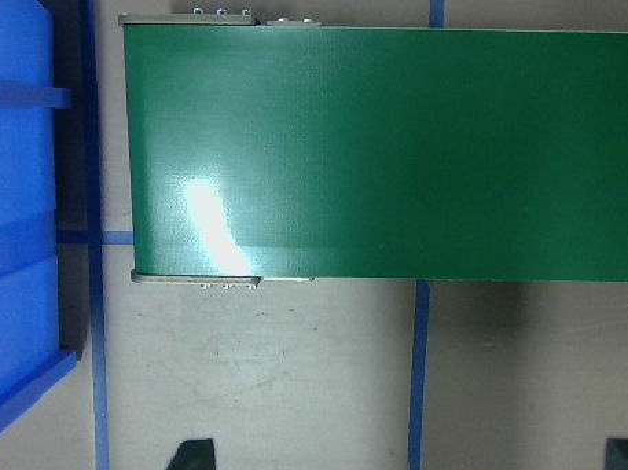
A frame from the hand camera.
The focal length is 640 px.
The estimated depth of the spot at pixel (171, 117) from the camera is 15.2 inches.
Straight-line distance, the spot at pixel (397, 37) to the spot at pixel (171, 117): 5.6 inches.
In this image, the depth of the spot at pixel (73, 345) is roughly 19.4 inches.
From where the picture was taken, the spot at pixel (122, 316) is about 19.1 inches away.
